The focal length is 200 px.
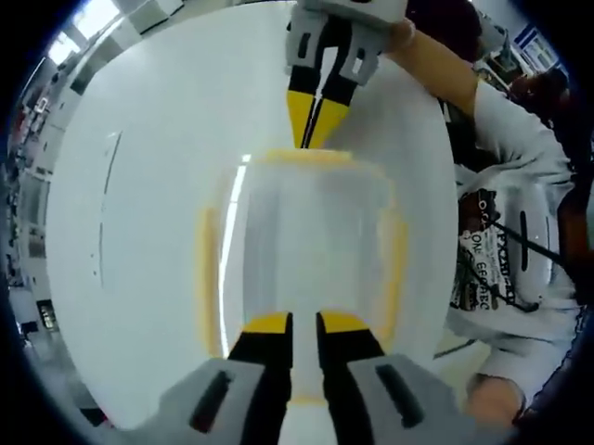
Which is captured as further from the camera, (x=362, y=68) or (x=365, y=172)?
(x=365, y=172)

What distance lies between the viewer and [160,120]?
21.2cm

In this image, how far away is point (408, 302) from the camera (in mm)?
189

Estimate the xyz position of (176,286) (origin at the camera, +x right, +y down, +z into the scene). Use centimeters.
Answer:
(-15.2, 7.9, 19.3)

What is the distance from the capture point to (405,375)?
0.148ft

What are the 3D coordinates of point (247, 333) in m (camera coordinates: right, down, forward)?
(-0.025, 0.052, 0.078)

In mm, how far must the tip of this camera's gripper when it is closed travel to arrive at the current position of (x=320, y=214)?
96

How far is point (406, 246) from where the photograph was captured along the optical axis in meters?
0.195

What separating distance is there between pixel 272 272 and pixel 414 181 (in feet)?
0.626

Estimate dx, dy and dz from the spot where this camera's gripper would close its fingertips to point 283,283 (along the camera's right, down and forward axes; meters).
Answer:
(-0.016, 0.012, 0.069)

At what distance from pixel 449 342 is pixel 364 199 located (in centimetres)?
48.8

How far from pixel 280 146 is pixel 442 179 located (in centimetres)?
20.6

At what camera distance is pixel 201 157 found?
0.206 metres

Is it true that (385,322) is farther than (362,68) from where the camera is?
Yes

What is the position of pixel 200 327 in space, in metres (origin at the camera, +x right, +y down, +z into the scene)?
(-0.124, 0.128, 0.188)

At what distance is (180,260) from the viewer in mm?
195

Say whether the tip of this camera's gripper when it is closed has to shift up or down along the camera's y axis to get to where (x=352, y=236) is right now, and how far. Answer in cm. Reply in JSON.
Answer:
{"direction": "up", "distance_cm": 3.5}

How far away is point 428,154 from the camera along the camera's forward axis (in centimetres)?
20.4

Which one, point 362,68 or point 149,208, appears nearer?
point 362,68

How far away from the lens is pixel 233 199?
7.90 inches

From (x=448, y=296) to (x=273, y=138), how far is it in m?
0.295

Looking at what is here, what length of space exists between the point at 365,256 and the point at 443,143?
0.198m

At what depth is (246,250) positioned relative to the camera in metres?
0.196

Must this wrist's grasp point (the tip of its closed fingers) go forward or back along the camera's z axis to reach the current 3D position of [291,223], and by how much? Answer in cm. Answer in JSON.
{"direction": "forward", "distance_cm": 7.4}

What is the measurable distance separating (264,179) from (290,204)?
0.129 feet
